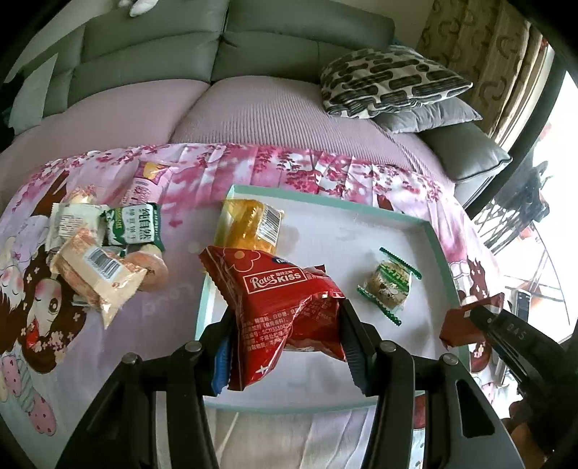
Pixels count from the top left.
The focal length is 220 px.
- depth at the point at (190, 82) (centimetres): 61.2
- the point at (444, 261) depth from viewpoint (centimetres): 25.7
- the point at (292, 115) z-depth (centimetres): 44.1
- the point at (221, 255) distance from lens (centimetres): 11.2
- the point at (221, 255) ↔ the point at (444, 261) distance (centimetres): 29.3
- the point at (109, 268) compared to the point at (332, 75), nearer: point at (109, 268)
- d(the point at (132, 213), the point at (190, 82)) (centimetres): 76.4
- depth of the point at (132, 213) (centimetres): 19.3
